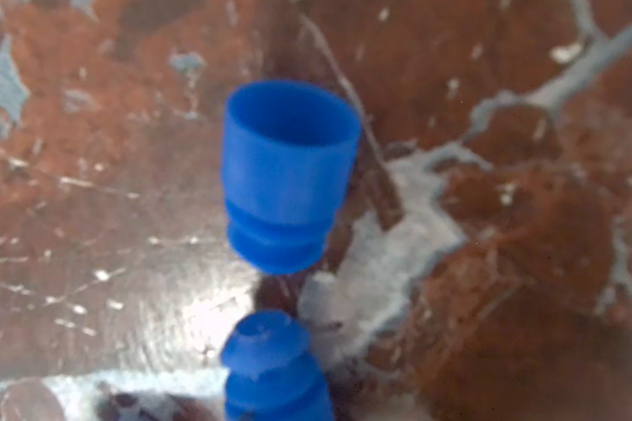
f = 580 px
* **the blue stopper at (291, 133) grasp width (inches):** 0.6
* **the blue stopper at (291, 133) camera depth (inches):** 2.5
